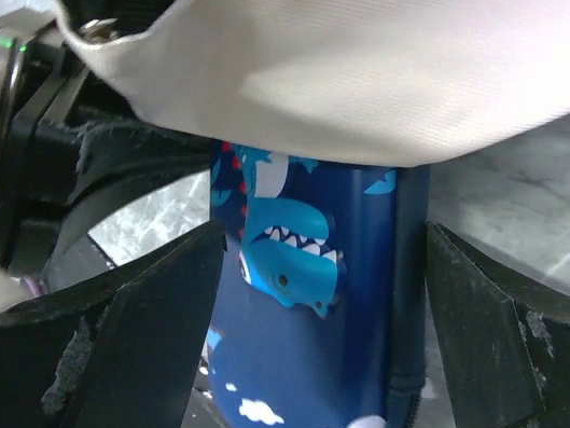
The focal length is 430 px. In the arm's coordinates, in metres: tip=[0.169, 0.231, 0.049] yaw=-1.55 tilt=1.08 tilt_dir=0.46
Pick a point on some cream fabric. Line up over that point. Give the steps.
Cream fabric: at (283, 71)
Going straight down, the gripper lands at: (321, 232)
Error right in the picture: about 0.013 m, after correcting for the viewing angle (in raw pixels, the point is left of the landing spot)
Error up in the picture: about 0.048 m
Picture right, in the arm's axes = (cos(yaw), sin(yaw)) = (cos(-1.55), sin(-1.55)) = (0.021, -1.000)
Picture up, in the arm's axes = (-sin(yaw), cos(yaw)) = (1.000, 0.021)
Move = error right * picture right + error up * picture up = 0.013 * (0.021, -1.000) + 0.048 * (1.000, 0.021) = (0.048, -0.012) m
Goal = tip + move = (0.169, 0.231) + (0.048, -0.012) = (0.217, 0.219) m
Distance to move = sqrt(0.048^2 + (-0.012)^2) = 0.049 m
Lined up before moving (within 0.02 m)? 0.049 >= 0.02, so no
